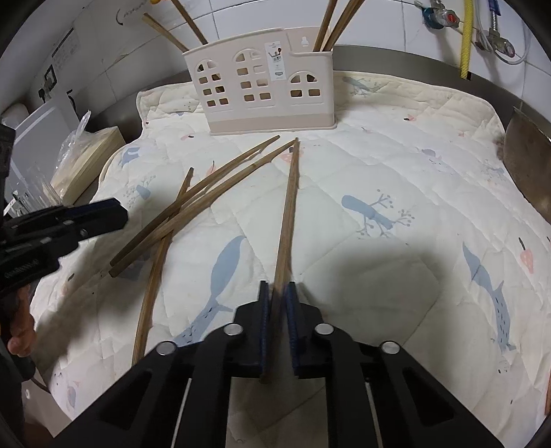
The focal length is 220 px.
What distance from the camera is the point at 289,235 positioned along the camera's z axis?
0.154 metres

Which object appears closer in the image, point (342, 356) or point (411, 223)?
point (342, 356)

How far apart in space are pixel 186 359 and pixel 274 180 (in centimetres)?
16.8

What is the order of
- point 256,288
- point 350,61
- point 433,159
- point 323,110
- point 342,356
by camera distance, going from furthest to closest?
point 350,61
point 323,110
point 433,159
point 256,288
point 342,356

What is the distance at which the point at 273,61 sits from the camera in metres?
0.202

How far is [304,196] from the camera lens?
0.180m

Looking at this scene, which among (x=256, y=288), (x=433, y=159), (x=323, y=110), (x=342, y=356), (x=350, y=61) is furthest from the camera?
(x=350, y=61)

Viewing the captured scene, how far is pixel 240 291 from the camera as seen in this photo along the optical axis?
131 millimetres

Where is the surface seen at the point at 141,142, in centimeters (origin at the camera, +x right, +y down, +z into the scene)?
(-25.7, -16.0, 34.1)

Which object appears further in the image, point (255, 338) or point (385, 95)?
point (385, 95)

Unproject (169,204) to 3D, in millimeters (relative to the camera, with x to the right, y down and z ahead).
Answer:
(-110, -21, 207)

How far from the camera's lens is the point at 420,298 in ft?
0.346

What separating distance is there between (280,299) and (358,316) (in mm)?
47

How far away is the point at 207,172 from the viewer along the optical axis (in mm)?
235

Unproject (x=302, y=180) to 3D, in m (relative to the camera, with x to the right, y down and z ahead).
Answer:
(0.025, -0.040, 0.196)

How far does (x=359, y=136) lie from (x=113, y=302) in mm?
314

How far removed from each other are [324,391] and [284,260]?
8.4 cm

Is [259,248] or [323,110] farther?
[323,110]

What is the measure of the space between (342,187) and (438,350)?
14.8cm

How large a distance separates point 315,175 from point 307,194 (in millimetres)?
29

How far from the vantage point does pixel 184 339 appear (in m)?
0.113

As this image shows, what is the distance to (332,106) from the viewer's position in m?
0.244

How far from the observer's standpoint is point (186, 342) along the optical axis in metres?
0.111
